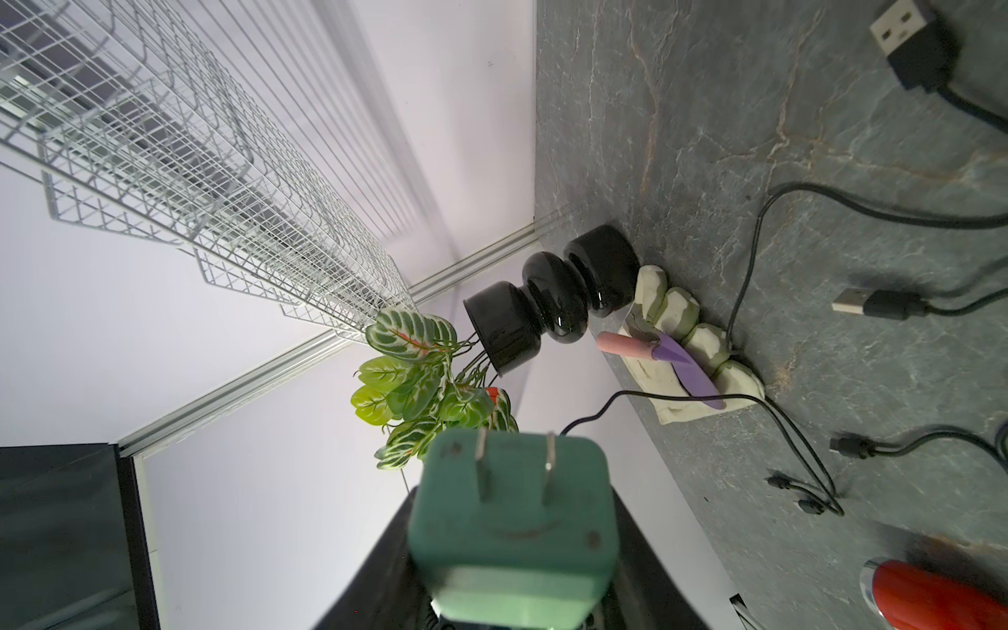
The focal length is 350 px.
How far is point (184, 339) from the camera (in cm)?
56.6
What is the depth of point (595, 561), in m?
0.063
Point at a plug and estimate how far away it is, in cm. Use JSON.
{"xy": [915, 40], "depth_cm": 11.5}
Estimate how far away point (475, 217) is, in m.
0.662
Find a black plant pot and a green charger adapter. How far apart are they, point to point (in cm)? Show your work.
Black plant pot: at (575, 285), depth: about 37.2 cm
Green charger adapter: at (512, 534), depth: about 6.5 cm
Gap in the image plane: about 9.4 cm
Depth gap = 37.2 - 6.5 = 30.7 cm
Total distance = sqrt(gap in the image plane^2 + depth gap^2) = sqrt(9.4^2 + 30.7^2) = 32.1 cm
